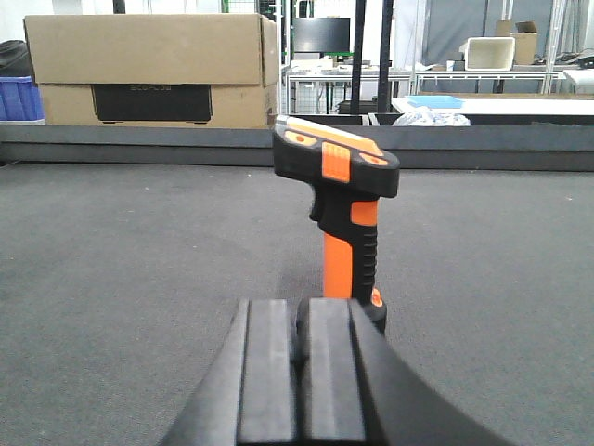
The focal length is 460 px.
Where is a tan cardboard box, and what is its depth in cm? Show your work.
Location: (188, 70)
Edges: (34, 71), (277, 71)
Apparent size = 277 - 34 = 243 px
True size ~ 50.2 cm
Depth = focal length * true size / apparent size = 460 * 50.2 / 243 = 95.0 cm
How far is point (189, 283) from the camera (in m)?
0.491
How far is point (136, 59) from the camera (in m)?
0.932
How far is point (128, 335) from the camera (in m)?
0.403
